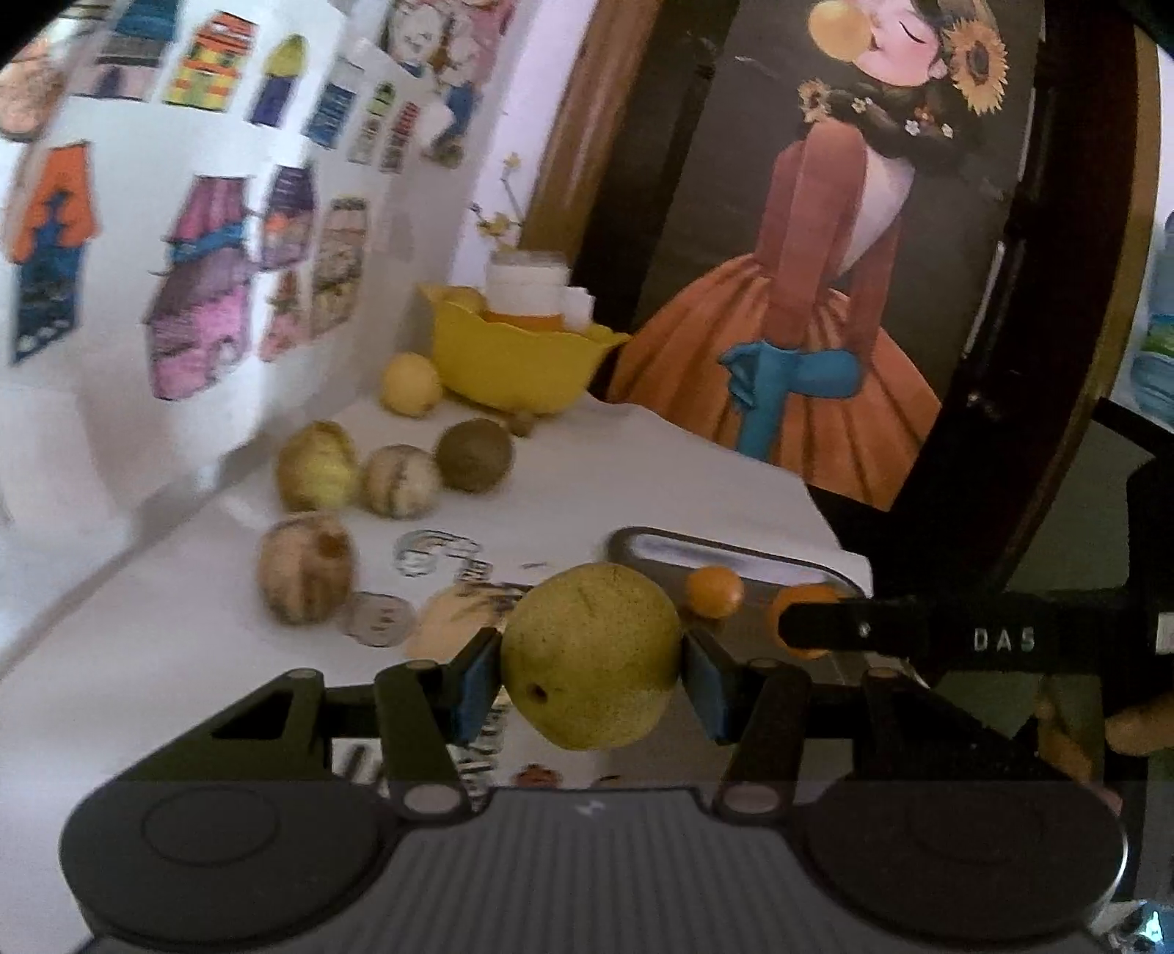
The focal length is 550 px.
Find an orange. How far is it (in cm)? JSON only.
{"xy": [715, 591], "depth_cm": 31.8}
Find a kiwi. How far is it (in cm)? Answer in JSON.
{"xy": [475, 452], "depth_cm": 36.1}
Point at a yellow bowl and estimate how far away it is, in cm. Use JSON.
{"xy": [499, 365], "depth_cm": 48.4}
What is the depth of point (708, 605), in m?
0.319
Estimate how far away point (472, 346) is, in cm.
47.6
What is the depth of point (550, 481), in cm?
43.7
